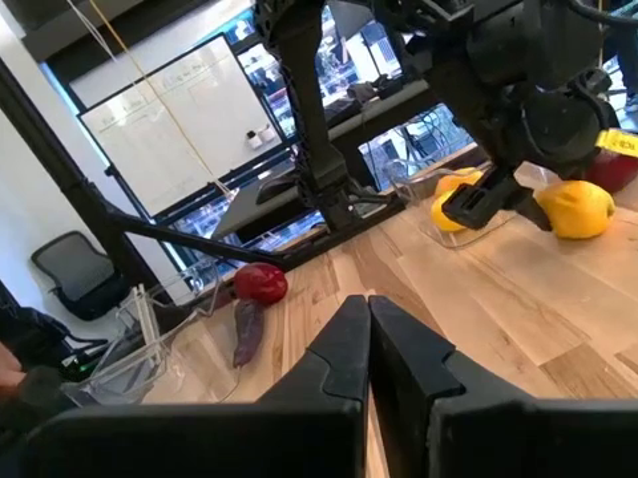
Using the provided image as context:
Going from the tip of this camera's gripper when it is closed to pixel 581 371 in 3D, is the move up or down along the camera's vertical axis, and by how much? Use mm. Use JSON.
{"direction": "down", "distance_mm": 72}

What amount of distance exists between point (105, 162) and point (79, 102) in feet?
1.741

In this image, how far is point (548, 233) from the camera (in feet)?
1.506

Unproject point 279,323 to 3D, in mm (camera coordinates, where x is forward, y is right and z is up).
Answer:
(604, -54, -118)

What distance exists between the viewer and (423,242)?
602mm

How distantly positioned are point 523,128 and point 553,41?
0.280 ft

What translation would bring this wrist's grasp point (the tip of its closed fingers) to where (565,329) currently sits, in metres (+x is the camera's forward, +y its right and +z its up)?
(0.218, 0.177, -0.052)

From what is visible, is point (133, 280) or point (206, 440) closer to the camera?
point (206, 440)

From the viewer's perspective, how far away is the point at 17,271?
119.61 inches

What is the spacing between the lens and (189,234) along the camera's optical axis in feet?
2.527

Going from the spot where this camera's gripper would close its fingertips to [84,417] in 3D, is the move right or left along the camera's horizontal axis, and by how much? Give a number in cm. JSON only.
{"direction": "left", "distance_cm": 3.4}

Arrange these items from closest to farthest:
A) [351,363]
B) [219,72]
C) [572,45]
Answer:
1. [351,363]
2. [572,45]
3. [219,72]

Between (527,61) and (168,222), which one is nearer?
(527,61)

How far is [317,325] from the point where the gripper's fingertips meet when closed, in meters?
0.442

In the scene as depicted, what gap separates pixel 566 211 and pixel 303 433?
45.0 cm

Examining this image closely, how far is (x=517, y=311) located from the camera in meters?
0.374

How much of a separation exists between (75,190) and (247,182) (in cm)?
256.2

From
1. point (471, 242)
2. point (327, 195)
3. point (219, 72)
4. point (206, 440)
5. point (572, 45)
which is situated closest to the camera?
point (206, 440)

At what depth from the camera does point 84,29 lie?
320.6 centimetres

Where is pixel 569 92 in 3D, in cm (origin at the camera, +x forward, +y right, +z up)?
(34.2, 20.4, 11.9)

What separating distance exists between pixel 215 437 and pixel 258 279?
2.135ft

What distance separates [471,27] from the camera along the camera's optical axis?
1.037 feet

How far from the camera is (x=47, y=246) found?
10.614 feet

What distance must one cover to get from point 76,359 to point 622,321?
0.855 m

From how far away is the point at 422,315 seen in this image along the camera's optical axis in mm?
444

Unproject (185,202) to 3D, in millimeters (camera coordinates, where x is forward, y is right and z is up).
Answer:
(3294, -1008, 276)

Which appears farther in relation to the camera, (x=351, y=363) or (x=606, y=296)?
(x=606, y=296)
